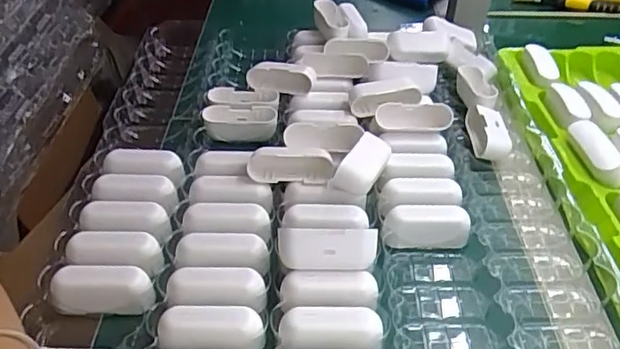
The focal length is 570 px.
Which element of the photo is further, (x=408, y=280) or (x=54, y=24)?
(x=54, y=24)

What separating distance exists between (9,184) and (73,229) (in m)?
0.562

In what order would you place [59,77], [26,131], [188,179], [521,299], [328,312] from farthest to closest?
[59,77]
[26,131]
[188,179]
[521,299]
[328,312]

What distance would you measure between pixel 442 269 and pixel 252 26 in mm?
379

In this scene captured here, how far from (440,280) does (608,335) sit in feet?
0.361

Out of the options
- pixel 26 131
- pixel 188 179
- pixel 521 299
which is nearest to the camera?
pixel 521 299

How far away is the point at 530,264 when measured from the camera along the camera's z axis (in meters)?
0.412

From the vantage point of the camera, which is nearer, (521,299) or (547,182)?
(521,299)

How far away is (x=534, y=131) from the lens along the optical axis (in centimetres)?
49.4

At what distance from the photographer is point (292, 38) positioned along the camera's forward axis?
2.057ft

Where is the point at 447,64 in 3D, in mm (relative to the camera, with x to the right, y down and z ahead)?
(141, -113, 580)

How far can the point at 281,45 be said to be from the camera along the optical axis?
0.622 meters

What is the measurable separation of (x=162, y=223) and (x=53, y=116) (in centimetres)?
71.1

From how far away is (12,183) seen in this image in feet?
2.930

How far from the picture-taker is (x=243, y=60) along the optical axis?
0.616 meters

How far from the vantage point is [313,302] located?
35.7 centimetres

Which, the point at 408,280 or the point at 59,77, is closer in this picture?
the point at 408,280

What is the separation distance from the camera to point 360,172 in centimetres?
42.3

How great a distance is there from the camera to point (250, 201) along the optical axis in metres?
0.424

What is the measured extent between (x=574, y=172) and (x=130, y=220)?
35.1cm

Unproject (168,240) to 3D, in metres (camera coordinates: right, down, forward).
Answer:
(-0.100, 0.047, 0.401)

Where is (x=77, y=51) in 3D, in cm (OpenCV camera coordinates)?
(-46.8, -24.9, 114.1)

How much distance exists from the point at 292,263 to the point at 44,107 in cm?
80.1
